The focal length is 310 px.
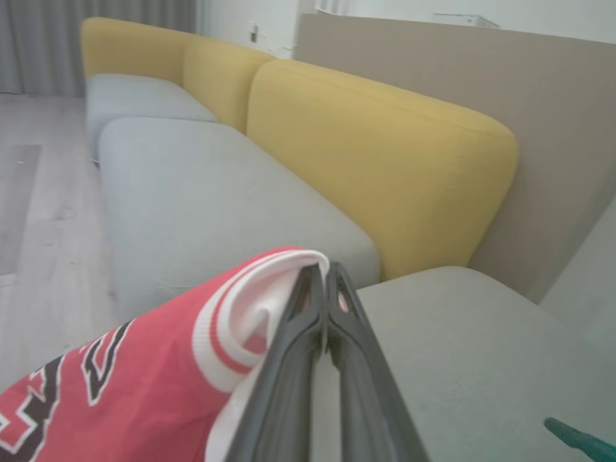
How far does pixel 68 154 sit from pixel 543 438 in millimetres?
2244

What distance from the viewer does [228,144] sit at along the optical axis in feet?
3.869

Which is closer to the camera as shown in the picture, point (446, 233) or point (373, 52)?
point (446, 233)

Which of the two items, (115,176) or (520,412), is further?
(115,176)

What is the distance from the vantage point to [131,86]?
6.129 ft

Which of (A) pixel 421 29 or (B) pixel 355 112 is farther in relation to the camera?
(A) pixel 421 29

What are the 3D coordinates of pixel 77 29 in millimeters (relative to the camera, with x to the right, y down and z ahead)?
(-1956, -1709, 2703)

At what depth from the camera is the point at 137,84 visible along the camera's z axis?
1939 mm

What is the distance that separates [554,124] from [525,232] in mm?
284

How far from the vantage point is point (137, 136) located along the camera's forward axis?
3.648 feet

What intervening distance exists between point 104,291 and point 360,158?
85.0cm

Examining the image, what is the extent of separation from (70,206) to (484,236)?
156.7 cm

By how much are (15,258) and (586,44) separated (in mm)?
1684

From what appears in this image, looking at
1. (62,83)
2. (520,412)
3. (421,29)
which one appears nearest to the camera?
(520,412)

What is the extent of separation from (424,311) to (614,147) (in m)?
0.602

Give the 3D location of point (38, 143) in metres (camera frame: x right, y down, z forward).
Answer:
(-1.553, -0.505, 1.833)

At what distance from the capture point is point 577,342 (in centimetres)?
53.7

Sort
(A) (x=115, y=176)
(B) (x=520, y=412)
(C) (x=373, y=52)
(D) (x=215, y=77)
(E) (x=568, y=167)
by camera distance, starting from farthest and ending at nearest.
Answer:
(D) (x=215, y=77), (C) (x=373, y=52), (A) (x=115, y=176), (E) (x=568, y=167), (B) (x=520, y=412)

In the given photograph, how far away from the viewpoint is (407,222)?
30.68 inches

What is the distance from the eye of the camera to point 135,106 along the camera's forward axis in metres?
1.481

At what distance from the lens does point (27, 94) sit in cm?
269.7

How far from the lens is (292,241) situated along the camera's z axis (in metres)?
0.697

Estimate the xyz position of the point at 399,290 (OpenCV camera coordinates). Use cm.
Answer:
(17.3, 11.3, 58.4)
